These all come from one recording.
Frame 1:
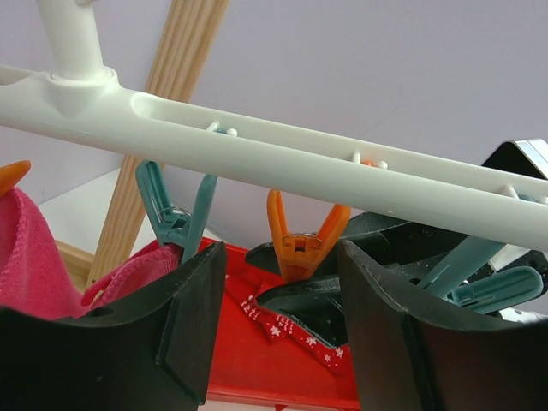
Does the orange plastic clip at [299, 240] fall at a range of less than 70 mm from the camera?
nope
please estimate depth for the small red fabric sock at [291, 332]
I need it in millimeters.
684 mm or so.
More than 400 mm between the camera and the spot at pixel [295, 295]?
nope
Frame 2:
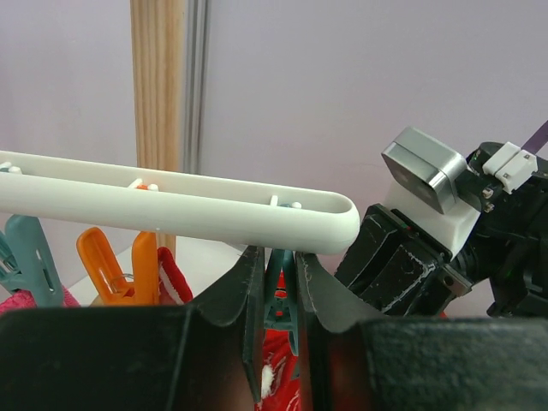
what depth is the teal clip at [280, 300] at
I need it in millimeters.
That's 130 mm.
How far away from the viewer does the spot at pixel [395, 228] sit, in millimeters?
Close to 211 mm.
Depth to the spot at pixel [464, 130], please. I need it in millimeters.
The depth is 553 mm.
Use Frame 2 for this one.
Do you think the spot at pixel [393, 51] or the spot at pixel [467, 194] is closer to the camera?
Looks like the spot at pixel [467, 194].
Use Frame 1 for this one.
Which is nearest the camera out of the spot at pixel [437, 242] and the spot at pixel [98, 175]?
The spot at pixel [437, 242] is the nearer one.
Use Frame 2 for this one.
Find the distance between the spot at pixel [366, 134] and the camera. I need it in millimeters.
It's about 622 mm away.
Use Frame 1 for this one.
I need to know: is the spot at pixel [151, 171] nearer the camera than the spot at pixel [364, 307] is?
nope
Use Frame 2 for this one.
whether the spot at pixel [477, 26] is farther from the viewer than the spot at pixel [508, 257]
yep
